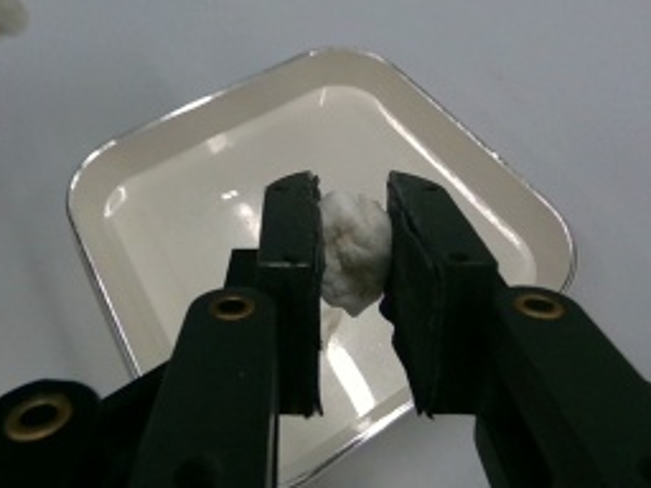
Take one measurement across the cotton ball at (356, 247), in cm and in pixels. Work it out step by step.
True span ≈ 2.1 cm
Opposite edges: (356, 194), (356, 313)
Span in the image = 313 - 194 = 119 px
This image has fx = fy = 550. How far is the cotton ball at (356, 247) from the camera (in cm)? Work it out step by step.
Distance from the camera = focal length × true span / span in the image = 550 × 2.1 / 119 = 9.7 cm
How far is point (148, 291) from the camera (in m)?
0.204
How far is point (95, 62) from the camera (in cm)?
29.0
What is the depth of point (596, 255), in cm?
20.3
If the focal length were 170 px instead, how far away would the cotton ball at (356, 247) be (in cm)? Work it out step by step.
Distance from the camera = focal length × true span / span in the image = 170 × 2.1 / 119 = 3.0 cm
